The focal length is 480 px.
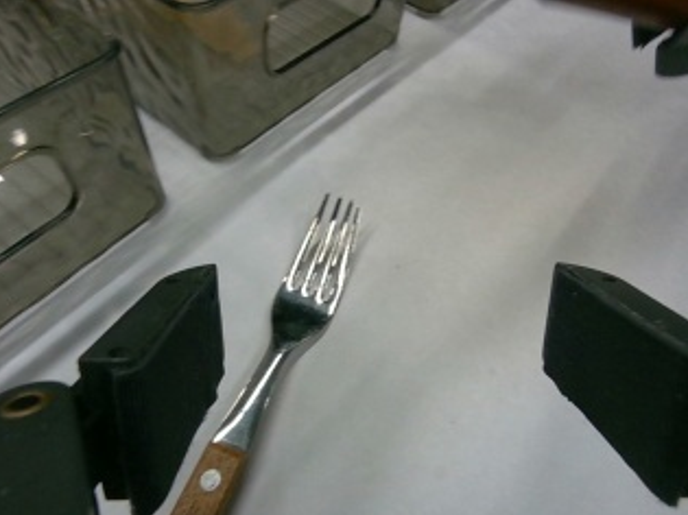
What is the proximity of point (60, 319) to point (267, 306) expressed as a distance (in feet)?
0.253

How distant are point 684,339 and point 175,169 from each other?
207mm

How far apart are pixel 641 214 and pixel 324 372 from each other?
0.573 feet

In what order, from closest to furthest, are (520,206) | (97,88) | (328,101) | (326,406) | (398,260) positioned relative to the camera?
(97,88) → (326,406) → (398,260) → (520,206) → (328,101)

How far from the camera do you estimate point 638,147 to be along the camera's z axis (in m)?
0.258

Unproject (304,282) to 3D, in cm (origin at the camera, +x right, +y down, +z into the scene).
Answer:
(-1.6, 1.0, 19.4)

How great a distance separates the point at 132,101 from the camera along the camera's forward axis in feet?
0.532

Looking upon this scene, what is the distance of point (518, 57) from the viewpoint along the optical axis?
29.5 cm

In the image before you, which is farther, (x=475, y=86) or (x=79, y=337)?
(x=475, y=86)

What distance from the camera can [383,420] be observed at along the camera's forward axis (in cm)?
16.7

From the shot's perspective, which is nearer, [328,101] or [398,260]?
[398,260]

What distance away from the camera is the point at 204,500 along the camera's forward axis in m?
0.141

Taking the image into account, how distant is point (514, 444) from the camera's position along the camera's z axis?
0.166 meters

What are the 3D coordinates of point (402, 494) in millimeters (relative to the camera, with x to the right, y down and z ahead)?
(19, 78, 154)

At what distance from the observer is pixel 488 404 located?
0.173m

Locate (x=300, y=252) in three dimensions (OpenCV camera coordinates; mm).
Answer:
(-18, -2, 201)

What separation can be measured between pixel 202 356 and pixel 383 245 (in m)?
0.131

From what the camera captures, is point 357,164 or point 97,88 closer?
point 97,88

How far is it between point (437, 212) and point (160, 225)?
124 millimetres

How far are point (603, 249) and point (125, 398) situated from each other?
21.5 cm

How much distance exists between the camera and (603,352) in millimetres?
81

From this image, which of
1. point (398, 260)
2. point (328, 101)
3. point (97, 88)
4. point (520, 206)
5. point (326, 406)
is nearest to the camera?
point (97, 88)

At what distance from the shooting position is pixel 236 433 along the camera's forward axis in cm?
15.9
